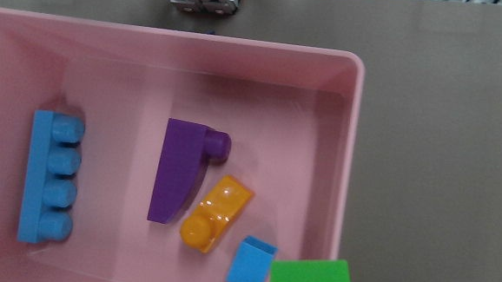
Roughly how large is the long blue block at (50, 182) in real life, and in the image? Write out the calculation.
Physical size ≈ 12.6 cm
Edges: (43, 241), (60, 113)
Size in the image = √((60 − 43)² + (241 − 113)²) = 129 px
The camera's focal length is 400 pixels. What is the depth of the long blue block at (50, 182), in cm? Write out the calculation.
Distance = focal length × physical size / size in the image = 400 × 12.6 / 129 = 39.1 cm
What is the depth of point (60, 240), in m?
0.412
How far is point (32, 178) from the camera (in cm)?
39.0
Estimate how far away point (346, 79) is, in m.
0.329
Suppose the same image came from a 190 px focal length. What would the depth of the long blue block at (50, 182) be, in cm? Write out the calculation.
Distance = focal length × physical size / size in the image = 190 × 12.6 / 129 = 18.6 cm
